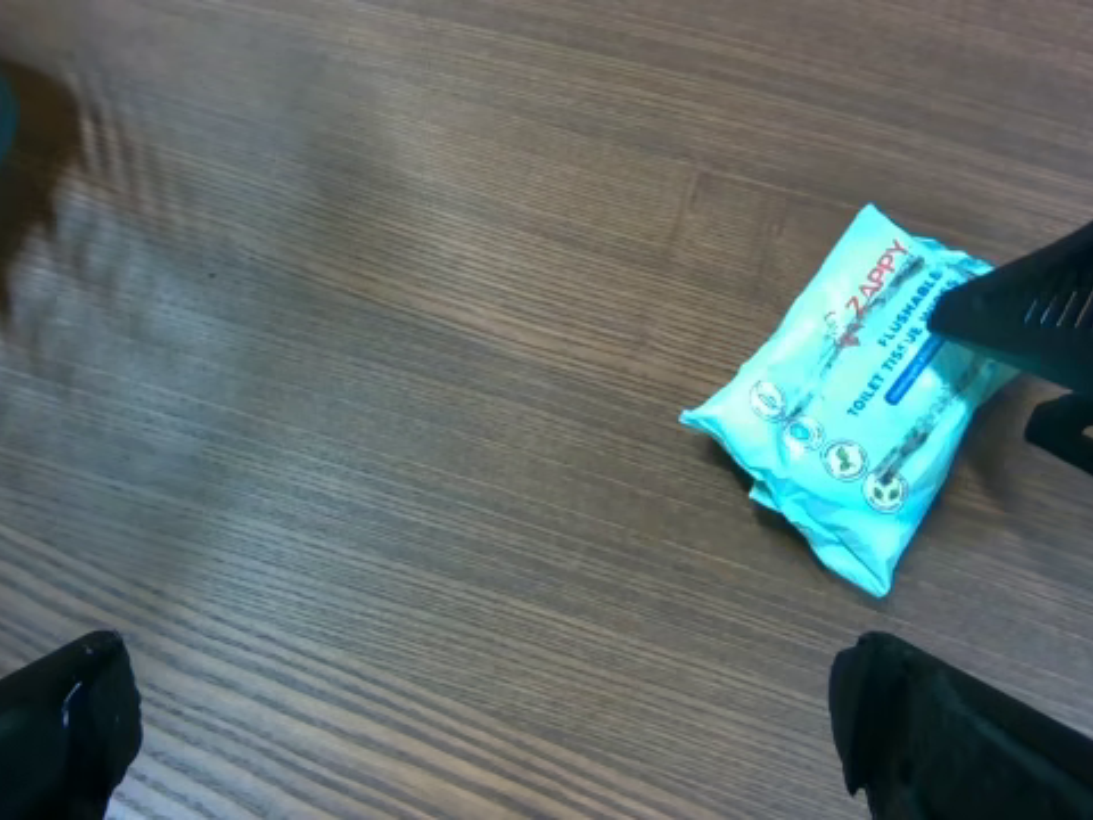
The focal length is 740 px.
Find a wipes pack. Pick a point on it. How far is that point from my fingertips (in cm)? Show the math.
Where the fingertips would meet: at (488, 673), depth ≈ 9.5 cm
Wipes pack: at (841, 413), depth ≈ 24.1 cm
Forward = object depth - fingertip depth = 24.1 - 9.5 = 14.6 cm
Right of the fingertips ≈ 11.4 cm
Down from the fingertips ≈ -3.3 cm
Straight-line distance = sqrt(forward^2 + right^2 + down^2) = sqrt(14.6^2 + 11.4^2 + (-3.3)^2) = 18.8 cm
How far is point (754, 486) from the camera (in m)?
0.247
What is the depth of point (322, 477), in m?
0.262
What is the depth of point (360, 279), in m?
0.286
